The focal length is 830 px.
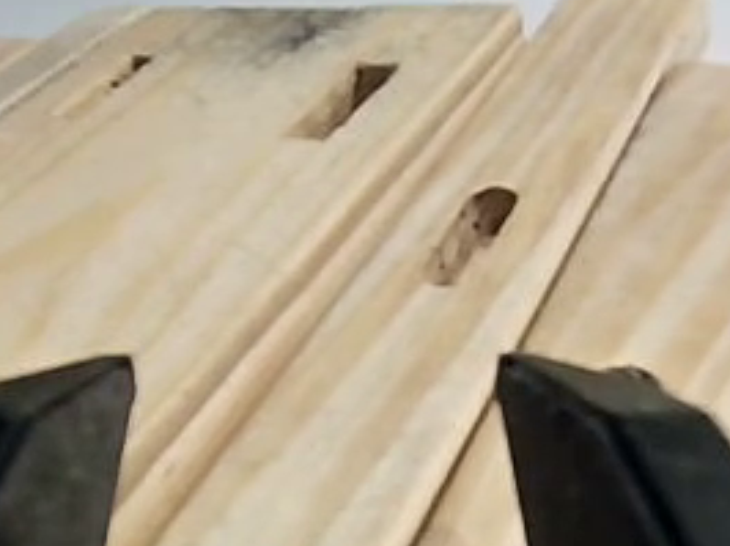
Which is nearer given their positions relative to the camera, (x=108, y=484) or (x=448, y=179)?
(x=108, y=484)

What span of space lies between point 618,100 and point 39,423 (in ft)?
0.499

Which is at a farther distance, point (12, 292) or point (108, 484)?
point (12, 292)

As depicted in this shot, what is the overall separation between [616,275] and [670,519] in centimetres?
9.5

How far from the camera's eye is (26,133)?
23.8cm

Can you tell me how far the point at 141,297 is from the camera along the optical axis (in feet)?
0.533

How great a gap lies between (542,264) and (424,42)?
9.2 cm

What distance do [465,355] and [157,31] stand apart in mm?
187

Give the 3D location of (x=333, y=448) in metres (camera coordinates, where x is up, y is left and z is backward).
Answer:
(-0.027, 0.005, -0.126)

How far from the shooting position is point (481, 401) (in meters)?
0.130

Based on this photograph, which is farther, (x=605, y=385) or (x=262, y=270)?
(x=262, y=270)

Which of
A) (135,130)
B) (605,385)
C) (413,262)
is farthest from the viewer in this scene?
(135,130)

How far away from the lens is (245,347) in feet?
0.484

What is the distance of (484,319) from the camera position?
14.4 centimetres

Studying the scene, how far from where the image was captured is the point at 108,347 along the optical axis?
15.3 cm

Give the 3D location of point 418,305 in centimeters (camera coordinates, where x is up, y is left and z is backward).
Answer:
(-0.6, -0.9, -15.0)

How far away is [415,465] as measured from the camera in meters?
0.121

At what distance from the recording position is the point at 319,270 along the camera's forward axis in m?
0.162

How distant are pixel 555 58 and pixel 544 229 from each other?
65 mm

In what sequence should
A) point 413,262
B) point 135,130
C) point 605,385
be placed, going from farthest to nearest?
point 135,130
point 413,262
point 605,385

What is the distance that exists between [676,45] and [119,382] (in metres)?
0.163

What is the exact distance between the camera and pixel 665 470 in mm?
67

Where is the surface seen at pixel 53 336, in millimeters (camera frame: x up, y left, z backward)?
(-12, 61, -159)
